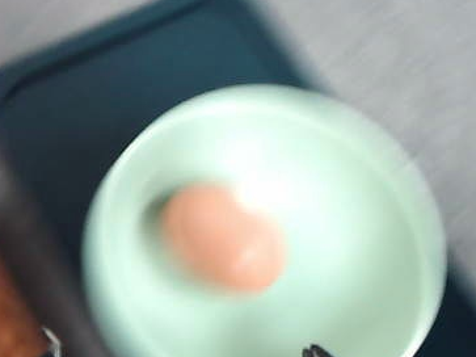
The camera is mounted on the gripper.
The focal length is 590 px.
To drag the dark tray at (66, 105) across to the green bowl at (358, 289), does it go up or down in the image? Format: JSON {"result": "down"}
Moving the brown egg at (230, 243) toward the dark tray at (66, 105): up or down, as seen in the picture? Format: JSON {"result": "up"}
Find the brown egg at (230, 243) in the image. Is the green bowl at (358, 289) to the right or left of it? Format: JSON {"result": "right"}
